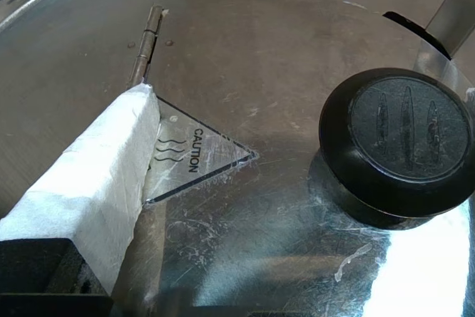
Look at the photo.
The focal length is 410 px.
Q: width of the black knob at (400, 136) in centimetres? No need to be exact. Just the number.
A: 4
